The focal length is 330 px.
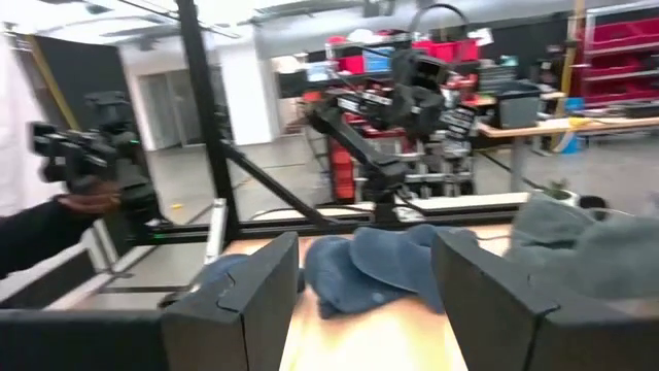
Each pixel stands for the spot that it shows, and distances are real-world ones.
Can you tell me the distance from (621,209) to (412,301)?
2705 mm

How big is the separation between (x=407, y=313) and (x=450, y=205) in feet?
1.310

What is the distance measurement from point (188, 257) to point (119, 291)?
1.721ft

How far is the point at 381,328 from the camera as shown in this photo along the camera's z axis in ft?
1.482

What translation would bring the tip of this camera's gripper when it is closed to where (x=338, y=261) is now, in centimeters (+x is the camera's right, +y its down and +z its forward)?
(0.1, 10.2, 43.4)

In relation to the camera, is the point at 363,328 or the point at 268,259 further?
the point at 363,328

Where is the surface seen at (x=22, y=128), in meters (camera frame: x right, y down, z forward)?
(-1.882, -0.358, 2.012)

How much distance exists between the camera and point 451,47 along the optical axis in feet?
6.823

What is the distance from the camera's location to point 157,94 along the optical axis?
499.0cm

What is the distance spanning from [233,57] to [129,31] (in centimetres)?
144.9

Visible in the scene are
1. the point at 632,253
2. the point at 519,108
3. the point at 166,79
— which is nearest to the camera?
the point at 632,253

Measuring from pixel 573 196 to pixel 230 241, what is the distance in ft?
2.359

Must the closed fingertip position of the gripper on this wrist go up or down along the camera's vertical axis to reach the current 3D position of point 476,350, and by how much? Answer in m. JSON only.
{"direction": "down", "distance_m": 0.020}

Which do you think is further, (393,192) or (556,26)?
(556,26)

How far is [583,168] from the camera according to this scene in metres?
3.268

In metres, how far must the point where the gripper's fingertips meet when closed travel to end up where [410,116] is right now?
0.424

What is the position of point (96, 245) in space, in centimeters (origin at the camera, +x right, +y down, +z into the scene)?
(-175.0, 43.7, 246.1)

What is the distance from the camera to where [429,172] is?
2332 mm

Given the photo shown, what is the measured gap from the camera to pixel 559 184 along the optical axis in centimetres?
63.7

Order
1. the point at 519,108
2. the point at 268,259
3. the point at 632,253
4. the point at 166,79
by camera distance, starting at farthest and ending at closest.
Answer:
the point at 166,79 → the point at 519,108 → the point at 632,253 → the point at 268,259

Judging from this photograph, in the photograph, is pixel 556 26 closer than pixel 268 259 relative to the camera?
No

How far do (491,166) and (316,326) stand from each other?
3.738 meters

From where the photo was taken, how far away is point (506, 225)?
69.9cm

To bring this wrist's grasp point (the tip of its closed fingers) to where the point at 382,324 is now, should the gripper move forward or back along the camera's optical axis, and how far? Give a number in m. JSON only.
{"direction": "forward", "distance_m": 0.351}

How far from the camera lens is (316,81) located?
273.3cm

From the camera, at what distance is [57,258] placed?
2.161 meters

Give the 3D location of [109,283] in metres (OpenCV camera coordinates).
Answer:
(-1.604, 0.701, 2.393)
